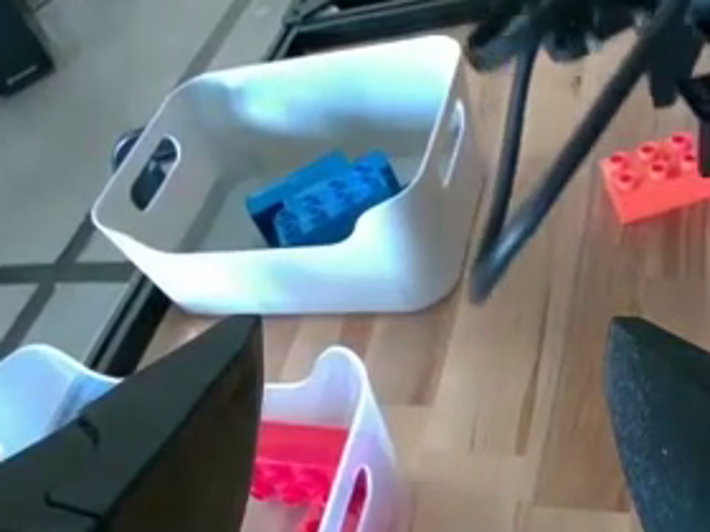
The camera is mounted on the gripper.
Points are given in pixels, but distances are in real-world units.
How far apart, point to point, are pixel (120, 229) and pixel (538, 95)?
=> around 262 mm
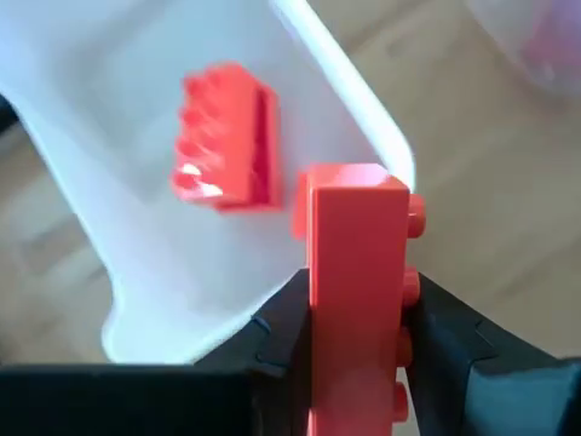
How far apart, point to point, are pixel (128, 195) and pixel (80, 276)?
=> around 59 mm
